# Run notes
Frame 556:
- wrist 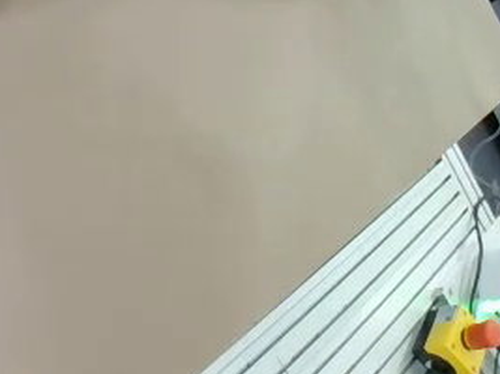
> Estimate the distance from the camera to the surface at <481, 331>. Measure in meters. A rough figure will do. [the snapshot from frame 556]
That's 0.80 m.
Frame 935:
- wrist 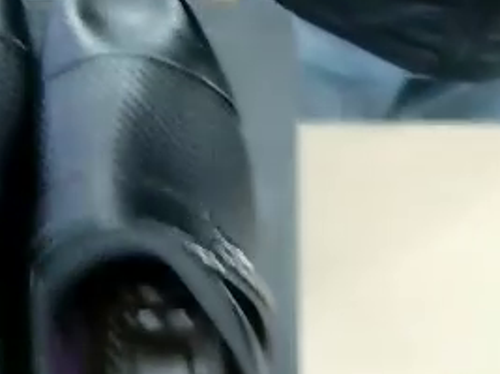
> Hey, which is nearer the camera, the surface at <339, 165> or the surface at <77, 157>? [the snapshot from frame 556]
The surface at <77, 157> sits closer.
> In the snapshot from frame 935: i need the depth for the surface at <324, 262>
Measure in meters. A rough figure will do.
Estimated at 0.40 m.
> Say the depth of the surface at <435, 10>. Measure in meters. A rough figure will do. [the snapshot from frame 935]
I'd say 0.47 m.
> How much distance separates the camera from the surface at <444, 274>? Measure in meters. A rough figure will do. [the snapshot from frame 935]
0.41 m.
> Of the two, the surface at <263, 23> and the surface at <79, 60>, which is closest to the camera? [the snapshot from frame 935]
It's the surface at <79, 60>.
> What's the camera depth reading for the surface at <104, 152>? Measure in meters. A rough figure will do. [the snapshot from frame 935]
The surface at <104, 152> sits about 0.21 m away.
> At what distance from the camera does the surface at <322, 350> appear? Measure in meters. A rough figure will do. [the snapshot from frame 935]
Roughly 0.38 m from the viewpoint.
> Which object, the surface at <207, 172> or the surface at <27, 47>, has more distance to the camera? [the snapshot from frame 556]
The surface at <207, 172>, I'd say.
